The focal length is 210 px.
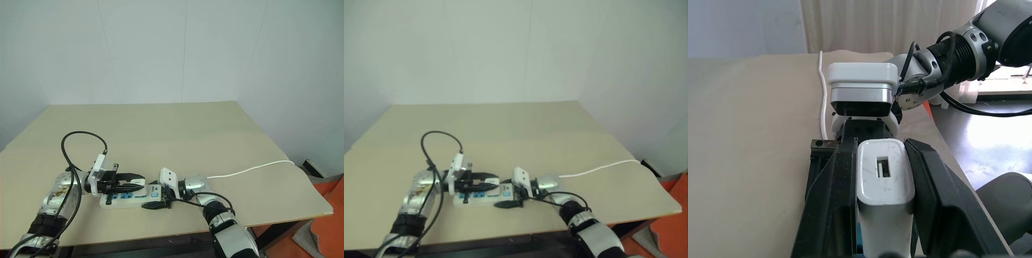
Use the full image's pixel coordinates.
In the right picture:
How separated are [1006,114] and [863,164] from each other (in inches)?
10.59

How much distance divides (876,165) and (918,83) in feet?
0.446

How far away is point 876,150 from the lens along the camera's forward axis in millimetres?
93

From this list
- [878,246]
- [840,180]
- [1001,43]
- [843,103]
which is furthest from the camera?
[1001,43]

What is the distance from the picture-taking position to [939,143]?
10.68 inches

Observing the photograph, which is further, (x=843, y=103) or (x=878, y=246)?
(x=843, y=103)

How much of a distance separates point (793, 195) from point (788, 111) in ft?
0.575

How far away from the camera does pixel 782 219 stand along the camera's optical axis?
0.182 m

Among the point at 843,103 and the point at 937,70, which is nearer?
the point at 843,103

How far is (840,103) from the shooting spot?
14.7 cm

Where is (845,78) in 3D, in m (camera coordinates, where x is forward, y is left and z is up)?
(0.138, 0.010, 0.033)

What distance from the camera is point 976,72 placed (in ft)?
0.782

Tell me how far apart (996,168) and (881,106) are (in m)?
1.319

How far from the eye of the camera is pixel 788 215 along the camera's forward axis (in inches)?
7.29

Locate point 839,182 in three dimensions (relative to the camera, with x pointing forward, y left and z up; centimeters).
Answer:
(6.6, 0.7, -1.7)

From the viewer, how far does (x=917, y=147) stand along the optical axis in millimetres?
85

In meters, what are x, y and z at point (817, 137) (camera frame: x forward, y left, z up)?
(0.283, 0.057, -0.010)

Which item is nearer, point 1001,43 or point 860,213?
point 860,213

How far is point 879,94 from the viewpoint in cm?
13.9

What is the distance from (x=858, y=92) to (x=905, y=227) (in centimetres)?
8.8

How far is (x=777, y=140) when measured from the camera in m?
0.278

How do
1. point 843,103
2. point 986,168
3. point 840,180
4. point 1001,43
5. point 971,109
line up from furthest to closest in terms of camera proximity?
point 986,168
point 971,109
point 1001,43
point 843,103
point 840,180
